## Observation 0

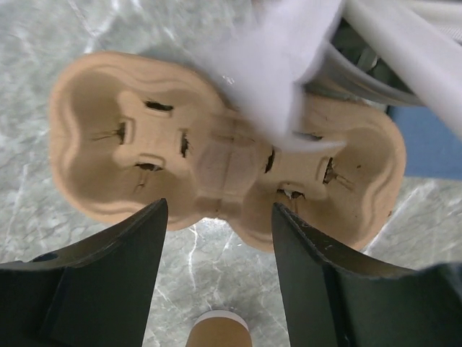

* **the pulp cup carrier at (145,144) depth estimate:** 215 mm
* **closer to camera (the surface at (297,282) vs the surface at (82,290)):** the surface at (82,290)
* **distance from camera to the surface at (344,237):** 193 mm
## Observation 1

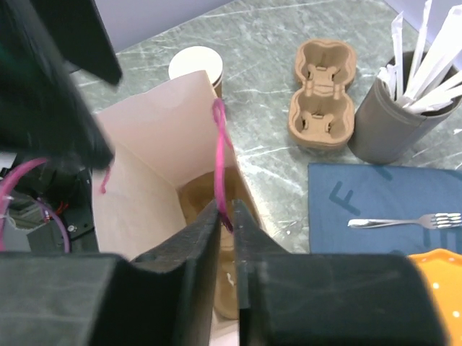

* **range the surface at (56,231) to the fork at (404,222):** 574 mm
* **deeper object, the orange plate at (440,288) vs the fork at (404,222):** the fork
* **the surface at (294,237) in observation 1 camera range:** 457 mm
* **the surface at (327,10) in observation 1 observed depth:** 628 mm
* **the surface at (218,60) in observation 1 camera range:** 465 mm
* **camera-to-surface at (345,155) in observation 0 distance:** 202 mm
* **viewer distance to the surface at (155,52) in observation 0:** 217 mm
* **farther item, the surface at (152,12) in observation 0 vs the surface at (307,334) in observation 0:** the surface at (152,12) in observation 0
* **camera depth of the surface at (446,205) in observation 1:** 451 mm
